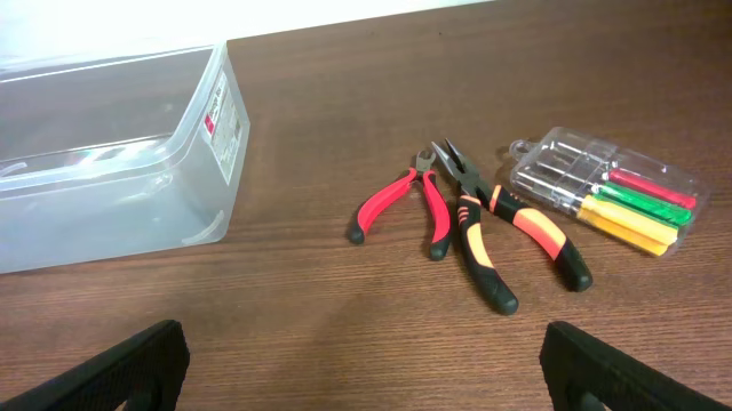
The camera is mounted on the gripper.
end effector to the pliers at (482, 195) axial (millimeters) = 187
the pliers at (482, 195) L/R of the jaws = right
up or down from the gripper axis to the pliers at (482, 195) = down
